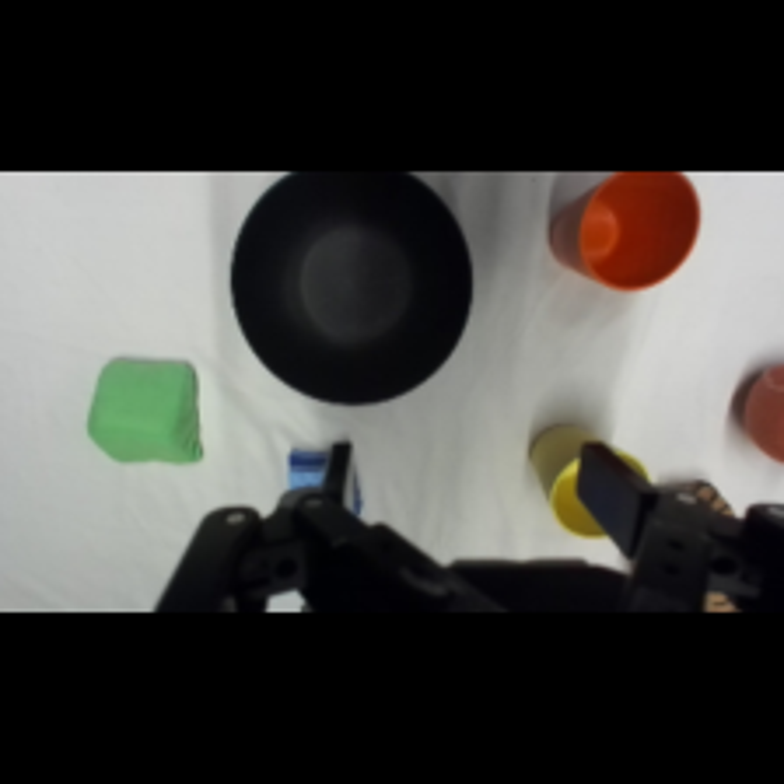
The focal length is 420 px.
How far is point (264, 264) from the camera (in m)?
0.323
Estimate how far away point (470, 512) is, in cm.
43.2
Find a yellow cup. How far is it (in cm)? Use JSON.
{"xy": [558, 453], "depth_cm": 35.9}
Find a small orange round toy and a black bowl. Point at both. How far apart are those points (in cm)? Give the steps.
Small orange round toy: at (764, 400), depth ≈ 35.9 cm
Black bowl: at (351, 288), depth ≈ 36.4 cm
Gap across the image ≈ 36.4 cm
Depth gap = 36.4 - 35.9 = 0.5 cm
Total distance = √(gap across the image² + depth gap²) = √(36.4² + 0.5²) = 36.4 cm
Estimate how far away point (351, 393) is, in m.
0.338
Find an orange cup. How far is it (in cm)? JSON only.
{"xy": [631, 232], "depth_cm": 33.5}
